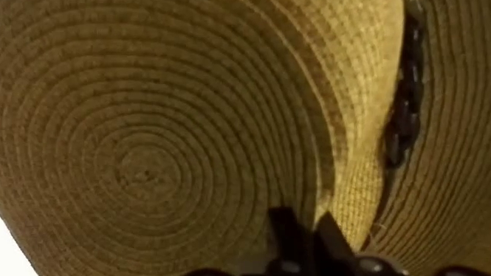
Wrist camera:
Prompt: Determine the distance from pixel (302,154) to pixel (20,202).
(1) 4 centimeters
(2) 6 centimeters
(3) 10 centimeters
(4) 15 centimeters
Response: 3

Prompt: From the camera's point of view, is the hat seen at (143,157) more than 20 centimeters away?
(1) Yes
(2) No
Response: 2

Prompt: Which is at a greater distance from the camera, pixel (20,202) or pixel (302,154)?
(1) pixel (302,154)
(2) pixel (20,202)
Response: 2

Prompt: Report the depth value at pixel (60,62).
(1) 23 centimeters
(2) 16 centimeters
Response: 2

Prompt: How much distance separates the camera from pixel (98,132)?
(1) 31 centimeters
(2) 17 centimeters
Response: 2

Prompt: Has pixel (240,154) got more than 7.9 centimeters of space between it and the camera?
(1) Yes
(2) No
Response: 1

